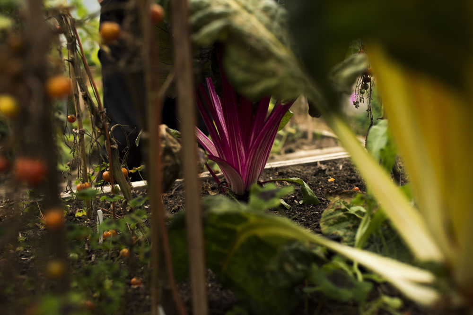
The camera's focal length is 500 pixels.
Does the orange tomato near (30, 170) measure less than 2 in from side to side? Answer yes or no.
Yes
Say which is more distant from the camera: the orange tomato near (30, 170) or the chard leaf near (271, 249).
The chard leaf
